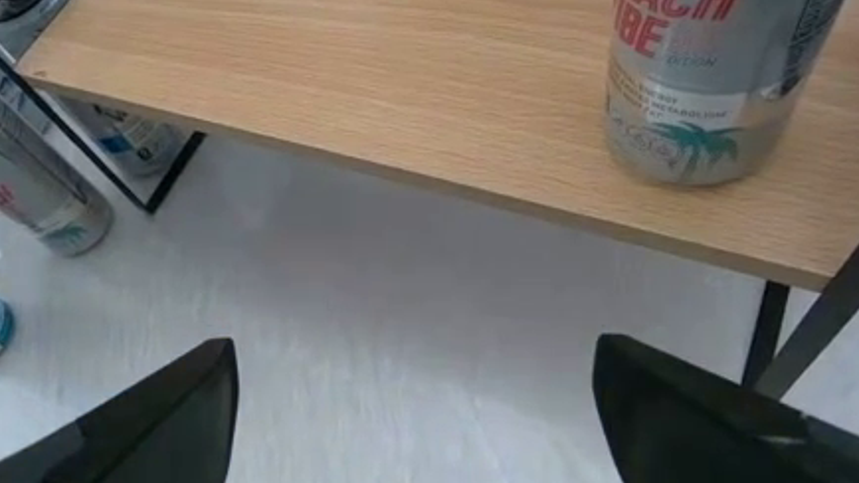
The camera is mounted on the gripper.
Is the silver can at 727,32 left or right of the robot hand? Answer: right
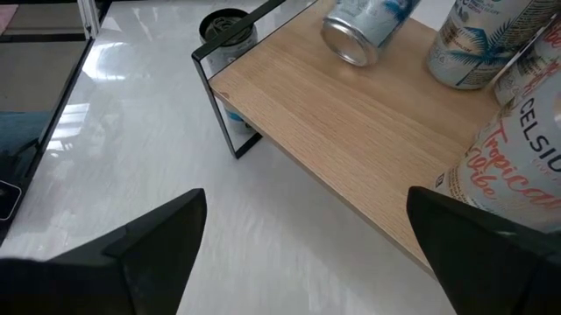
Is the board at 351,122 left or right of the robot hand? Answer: right
